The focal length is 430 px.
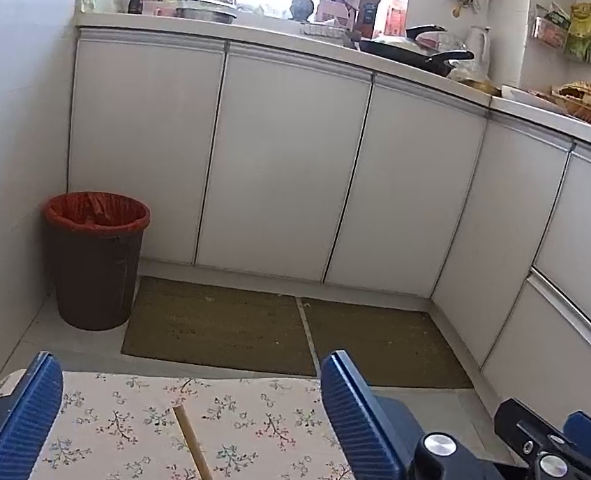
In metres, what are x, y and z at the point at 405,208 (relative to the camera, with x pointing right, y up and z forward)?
(0.335, 0.093, 1.278)

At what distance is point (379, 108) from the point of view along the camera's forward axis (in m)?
1.142

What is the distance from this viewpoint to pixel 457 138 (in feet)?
3.969

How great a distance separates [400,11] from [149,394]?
1.668m

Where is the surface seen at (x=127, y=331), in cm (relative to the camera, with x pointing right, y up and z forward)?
(-42.1, -23.3, 101.6)

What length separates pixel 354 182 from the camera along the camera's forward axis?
48.00 inches

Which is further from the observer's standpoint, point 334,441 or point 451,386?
point 451,386

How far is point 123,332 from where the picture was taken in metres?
1.012

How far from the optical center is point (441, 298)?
1.371 metres

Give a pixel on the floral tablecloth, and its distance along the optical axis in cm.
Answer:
(125, 465), 41.3 cm

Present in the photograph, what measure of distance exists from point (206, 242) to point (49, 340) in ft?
1.714

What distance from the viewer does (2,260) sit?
722 mm

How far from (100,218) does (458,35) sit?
155.0cm

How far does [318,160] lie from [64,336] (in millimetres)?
813

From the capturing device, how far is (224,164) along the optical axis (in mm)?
1138

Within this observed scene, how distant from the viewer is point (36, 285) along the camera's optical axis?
36.85 inches

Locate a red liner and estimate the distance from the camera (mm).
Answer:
(99, 212), 1051 mm

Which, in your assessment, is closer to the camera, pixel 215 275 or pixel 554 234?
pixel 554 234

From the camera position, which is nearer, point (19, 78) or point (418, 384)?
point (19, 78)
